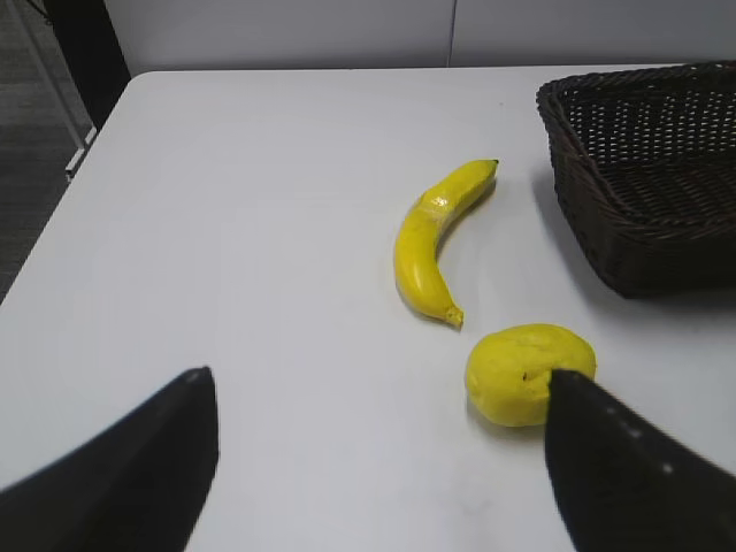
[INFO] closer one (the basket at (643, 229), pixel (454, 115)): The basket at (643, 229)
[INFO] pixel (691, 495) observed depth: 73 millimeters
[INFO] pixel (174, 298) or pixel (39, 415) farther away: Pixel (174, 298)
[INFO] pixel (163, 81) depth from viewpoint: 741 millimeters
